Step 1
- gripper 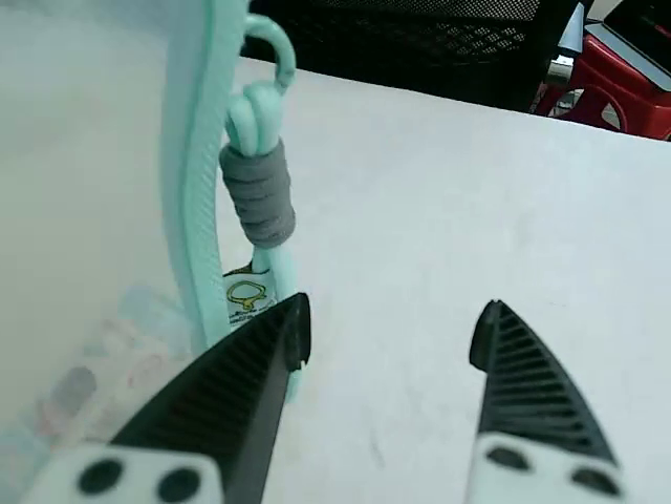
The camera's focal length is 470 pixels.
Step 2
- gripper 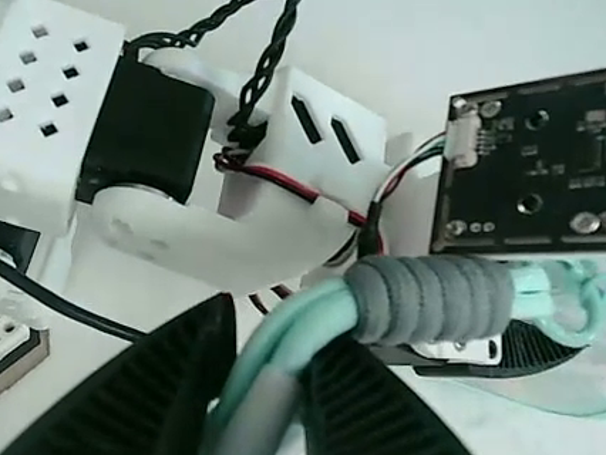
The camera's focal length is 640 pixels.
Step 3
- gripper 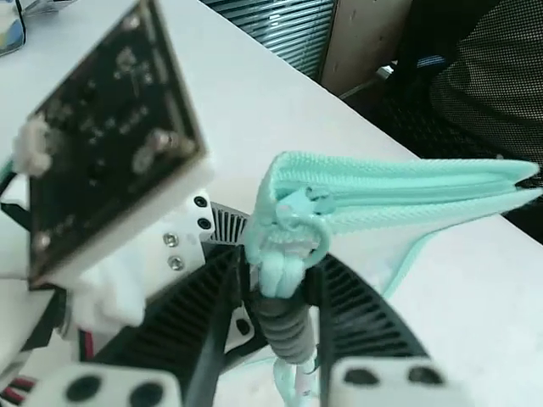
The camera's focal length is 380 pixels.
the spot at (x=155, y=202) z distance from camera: 70mm
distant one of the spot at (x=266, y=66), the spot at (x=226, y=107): the spot at (x=266, y=66)
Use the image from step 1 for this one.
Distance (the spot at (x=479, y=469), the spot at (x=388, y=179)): 254mm
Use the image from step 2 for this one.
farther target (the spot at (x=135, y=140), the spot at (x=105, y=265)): the spot at (x=105, y=265)
